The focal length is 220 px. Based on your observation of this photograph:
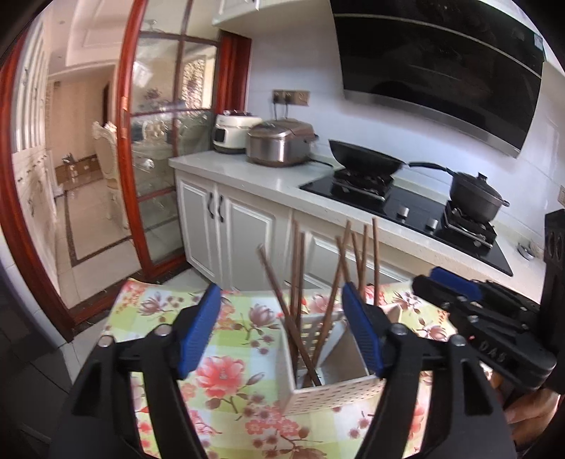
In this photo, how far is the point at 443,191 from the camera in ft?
2.782

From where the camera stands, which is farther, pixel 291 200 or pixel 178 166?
pixel 178 166

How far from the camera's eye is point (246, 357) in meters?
0.302

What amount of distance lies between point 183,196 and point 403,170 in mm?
1166

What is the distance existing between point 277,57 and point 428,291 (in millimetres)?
1472

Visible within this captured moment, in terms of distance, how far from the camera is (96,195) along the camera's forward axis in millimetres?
2481

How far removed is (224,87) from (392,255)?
1.411 metres

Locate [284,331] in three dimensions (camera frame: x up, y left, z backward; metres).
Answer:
(-0.097, -0.003, -0.200)

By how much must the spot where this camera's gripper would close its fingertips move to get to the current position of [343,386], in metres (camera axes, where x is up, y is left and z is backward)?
(-0.110, -0.058, -0.030)

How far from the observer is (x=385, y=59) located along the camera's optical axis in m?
0.599

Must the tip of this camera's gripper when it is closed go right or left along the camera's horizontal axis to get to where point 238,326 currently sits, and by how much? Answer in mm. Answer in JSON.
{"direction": "left", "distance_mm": 76}

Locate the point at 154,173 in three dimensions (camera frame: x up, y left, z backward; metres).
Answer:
(0.354, 0.772, -1.124)

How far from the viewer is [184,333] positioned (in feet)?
0.256

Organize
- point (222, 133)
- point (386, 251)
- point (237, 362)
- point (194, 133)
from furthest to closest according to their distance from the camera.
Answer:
point (194, 133) → point (222, 133) → point (386, 251) → point (237, 362)

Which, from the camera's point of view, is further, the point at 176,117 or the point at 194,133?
the point at 194,133

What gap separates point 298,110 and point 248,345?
1.222 meters

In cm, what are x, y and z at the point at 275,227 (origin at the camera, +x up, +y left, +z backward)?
(1.6, 2.2, -78.9)

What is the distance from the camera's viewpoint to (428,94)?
608 millimetres

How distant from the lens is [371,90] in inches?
30.21

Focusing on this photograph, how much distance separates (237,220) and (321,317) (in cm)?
73.2

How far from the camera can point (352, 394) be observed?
19.3cm

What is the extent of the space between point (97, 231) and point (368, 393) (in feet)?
8.495

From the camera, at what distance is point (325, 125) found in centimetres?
108.4

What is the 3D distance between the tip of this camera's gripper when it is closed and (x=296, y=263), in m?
0.072

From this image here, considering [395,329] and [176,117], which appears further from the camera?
[176,117]

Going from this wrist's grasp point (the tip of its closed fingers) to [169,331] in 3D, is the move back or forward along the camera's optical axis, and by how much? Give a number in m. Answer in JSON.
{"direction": "back", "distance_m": 0.054}

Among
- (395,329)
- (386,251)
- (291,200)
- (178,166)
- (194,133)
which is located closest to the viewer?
(395,329)
